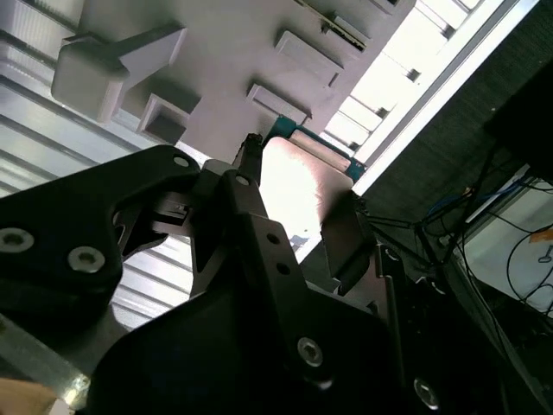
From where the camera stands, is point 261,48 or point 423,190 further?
point 423,190

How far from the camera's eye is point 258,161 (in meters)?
0.13

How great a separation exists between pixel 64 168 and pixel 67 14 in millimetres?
150

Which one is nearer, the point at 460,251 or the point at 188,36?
the point at 188,36

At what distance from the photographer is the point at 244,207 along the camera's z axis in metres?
0.10

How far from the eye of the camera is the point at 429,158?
1240 millimetres

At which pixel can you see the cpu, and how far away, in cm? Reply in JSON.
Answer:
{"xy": [302, 186], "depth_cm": 14.7}

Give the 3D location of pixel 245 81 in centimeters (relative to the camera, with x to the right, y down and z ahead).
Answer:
(-2.5, -10.7, 29.4)

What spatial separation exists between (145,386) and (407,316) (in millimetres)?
63

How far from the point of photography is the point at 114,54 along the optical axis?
0.560 feet

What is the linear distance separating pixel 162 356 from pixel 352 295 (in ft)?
0.24

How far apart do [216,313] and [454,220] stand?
55.12 inches

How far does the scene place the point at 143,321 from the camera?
48.4 centimetres

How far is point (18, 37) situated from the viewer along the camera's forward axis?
28.6 cm

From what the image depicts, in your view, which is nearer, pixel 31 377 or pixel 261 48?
pixel 31 377

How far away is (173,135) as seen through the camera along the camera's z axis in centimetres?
29.9

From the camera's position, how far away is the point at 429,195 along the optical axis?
1326 mm

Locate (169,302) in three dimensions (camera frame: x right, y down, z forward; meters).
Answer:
(-0.143, 0.131, 0.464)

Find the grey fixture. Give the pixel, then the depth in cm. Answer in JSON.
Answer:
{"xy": [225, 53], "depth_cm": 28.2}
